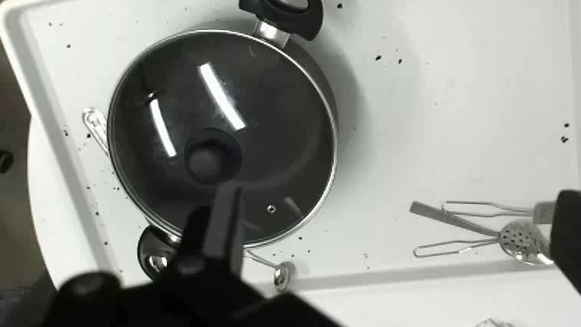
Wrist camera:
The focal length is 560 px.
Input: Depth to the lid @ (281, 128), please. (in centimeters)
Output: 68.3
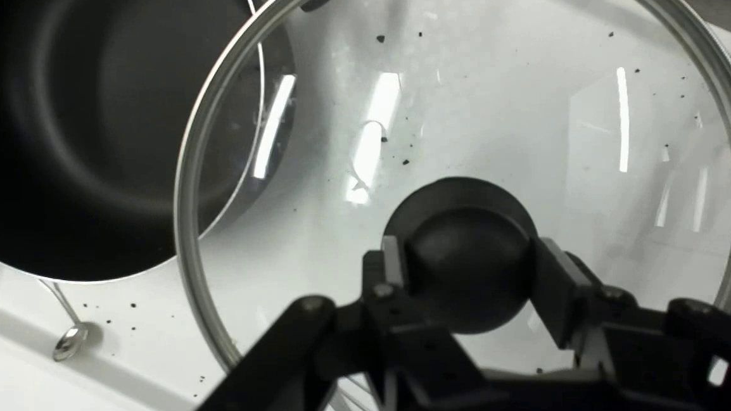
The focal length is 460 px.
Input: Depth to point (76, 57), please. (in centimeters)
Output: 37.1
